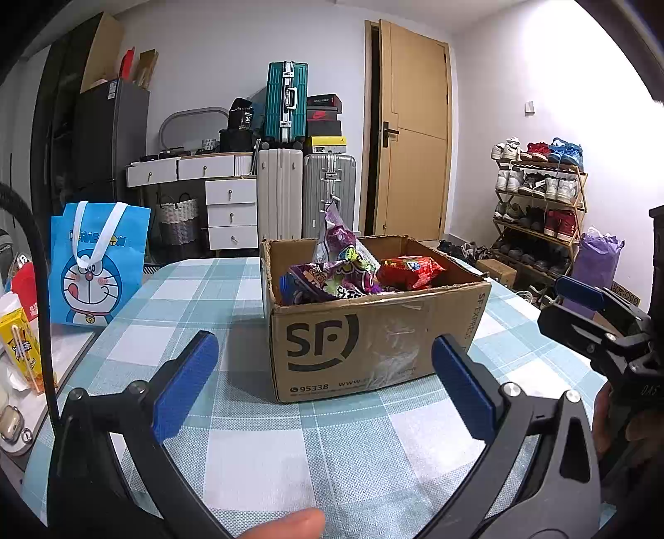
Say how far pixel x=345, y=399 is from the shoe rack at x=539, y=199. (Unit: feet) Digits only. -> 7.4
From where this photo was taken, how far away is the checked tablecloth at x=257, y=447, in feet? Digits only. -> 0.5
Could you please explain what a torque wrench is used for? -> It is used to tighten a bolt or nut to a set torque.
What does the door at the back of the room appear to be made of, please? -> Wood, by the look of it
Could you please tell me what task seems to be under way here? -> Snack packets seem to be getting packed into or taken out of a box with a hand-held gripper.
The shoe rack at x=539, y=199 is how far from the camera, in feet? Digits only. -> 4.9
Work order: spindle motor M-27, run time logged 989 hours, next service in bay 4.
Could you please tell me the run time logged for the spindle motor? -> 989 hours
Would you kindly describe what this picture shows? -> A gripper with blue pads is in front of an open box of colourful packets on a table, in a room with suitcases, drawers, a door and shelves of shoes.
